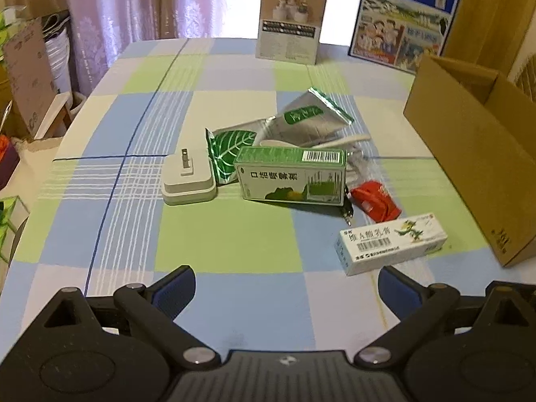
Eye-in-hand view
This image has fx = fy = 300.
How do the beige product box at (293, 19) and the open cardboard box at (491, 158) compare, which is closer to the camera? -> open cardboard box
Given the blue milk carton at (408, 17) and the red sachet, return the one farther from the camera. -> blue milk carton
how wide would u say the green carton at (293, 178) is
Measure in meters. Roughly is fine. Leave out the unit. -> 0.06
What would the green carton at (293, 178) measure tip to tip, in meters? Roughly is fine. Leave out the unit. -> 0.11
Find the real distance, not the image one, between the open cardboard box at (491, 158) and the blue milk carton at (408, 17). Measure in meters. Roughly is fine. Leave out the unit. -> 0.43
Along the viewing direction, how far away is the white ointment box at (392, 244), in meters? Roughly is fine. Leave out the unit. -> 0.28
